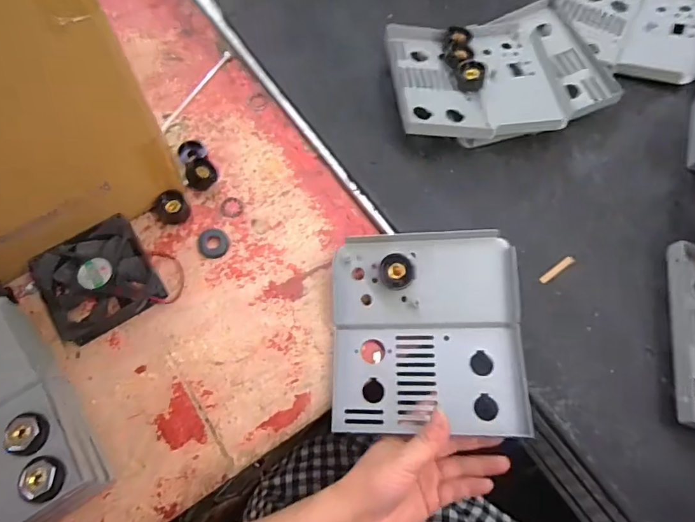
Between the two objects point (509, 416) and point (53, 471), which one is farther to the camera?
point (509, 416)

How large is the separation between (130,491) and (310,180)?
1.088 feet

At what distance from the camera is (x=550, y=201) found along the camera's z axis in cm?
47.8

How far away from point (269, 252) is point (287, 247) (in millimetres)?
18

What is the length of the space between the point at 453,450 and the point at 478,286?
14.1 cm

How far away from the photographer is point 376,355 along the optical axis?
42.7 cm

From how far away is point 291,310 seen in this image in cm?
44.6

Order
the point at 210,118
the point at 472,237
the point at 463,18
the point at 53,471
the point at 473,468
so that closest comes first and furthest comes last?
1. the point at 53,471
2. the point at 473,468
3. the point at 472,237
4. the point at 210,118
5. the point at 463,18

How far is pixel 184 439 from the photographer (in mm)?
399

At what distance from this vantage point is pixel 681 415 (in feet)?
1.246

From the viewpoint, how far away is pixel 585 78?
1.711 ft

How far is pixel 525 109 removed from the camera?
0.506 meters

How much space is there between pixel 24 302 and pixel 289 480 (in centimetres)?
32.7

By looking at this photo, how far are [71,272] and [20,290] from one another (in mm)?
59

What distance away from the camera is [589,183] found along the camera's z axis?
0.492 m

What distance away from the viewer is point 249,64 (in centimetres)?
54.5

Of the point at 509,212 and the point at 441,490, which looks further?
the point at 509,212

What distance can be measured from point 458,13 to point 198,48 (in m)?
0.320

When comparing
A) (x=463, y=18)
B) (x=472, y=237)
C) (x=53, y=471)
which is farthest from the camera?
(x=463, y=18)

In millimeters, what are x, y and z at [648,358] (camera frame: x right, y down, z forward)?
(255, 82, 416)

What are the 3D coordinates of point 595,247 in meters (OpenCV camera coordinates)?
(0.234, -0.012, 0.462)

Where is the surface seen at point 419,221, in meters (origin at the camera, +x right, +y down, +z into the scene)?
(0.070, -0.038, 0.470)
